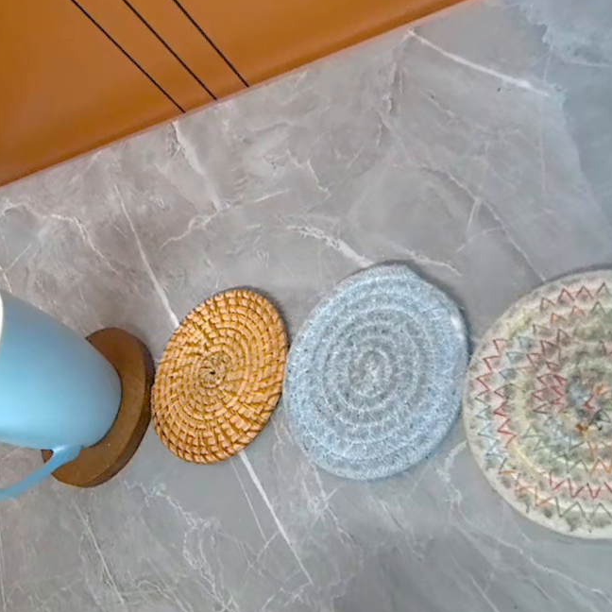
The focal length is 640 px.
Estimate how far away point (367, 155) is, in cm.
39.2
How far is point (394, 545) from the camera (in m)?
0.297
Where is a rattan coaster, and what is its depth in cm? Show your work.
Position in the image: (222, 365)
Edges: (180, 457), (261, 296)
Size in pixels = √((261 − 180)² + (457 − 296)²) = 180 px
True size ≈ 10.6 cm
Depth = focal length × true size / size in pixels = 640 × 10.6 / 180 = 37.7 cm
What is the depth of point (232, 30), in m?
0.477
